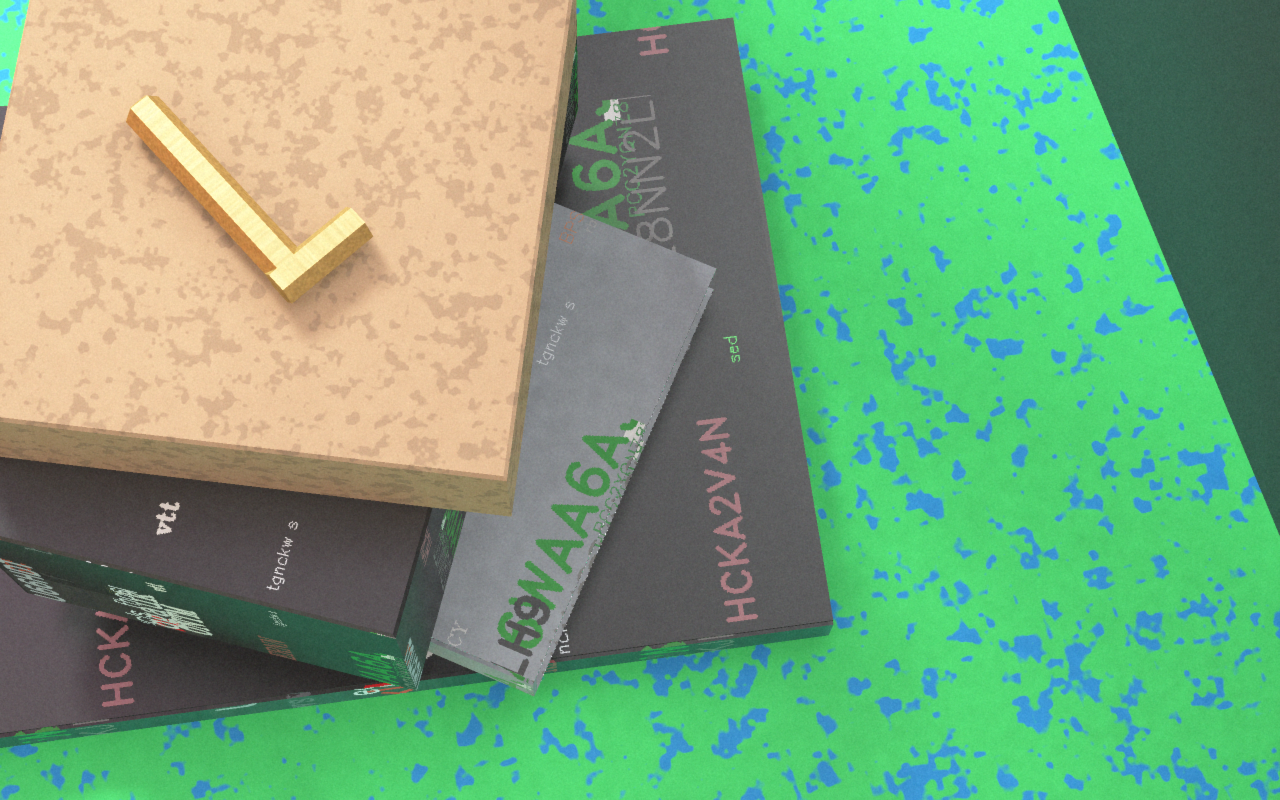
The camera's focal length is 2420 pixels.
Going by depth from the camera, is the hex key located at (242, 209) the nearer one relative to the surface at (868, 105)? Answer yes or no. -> yes
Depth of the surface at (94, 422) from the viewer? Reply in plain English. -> In this image, the depth of the surface at (94, 422) is roughly 50.6 cm.
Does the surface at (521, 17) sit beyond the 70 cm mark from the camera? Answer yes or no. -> no
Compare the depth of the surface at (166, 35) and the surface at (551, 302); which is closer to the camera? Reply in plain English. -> The nearer to the camera, of the surface at (166, 35) and the surface at (551, 302), is the surface at (166, 35).
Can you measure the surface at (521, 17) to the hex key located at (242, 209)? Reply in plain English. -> The distance separating the surface at (521, 17) and the hex key located at (242, 209) is roughly 7.6 cm.
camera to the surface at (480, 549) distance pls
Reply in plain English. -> The range from the camera to the surface at (480, 549) is 60.2 cm.
